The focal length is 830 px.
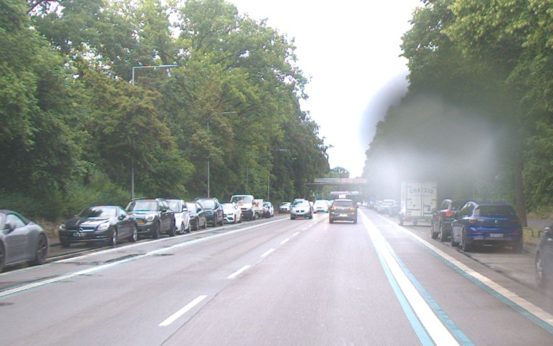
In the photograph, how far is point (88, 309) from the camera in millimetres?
11888

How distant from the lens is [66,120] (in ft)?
103

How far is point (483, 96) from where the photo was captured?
4188 cm

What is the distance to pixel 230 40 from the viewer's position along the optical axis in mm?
75301

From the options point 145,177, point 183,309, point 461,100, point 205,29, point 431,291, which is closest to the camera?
point 183,309

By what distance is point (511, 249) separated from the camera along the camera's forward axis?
24.3 m

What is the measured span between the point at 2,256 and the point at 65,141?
588 inches

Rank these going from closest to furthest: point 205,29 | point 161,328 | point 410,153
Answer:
point 161,328
point 205,29
point 410,153

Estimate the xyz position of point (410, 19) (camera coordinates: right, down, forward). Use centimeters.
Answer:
(542, -592, 3362)

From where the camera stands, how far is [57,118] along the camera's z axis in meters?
30.3

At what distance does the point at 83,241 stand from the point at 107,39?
3024cm

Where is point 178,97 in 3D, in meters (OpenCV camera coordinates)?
(-7.35, -5.42, 63.99)

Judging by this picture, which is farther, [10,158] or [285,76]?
[285,76]

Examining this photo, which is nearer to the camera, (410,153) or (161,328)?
(161,328)

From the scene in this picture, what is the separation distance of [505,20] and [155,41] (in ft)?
177

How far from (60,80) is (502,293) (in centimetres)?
2114

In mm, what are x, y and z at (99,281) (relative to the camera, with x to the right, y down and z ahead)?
(-3268, 1910, 15773)

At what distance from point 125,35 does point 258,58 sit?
20659 millimetres

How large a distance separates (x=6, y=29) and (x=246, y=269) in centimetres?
1406

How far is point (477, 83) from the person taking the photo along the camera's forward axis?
4235cm

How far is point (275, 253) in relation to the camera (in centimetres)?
2237

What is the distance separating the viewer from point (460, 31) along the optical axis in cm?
2453

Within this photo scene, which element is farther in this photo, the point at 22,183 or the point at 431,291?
the point at 22,183
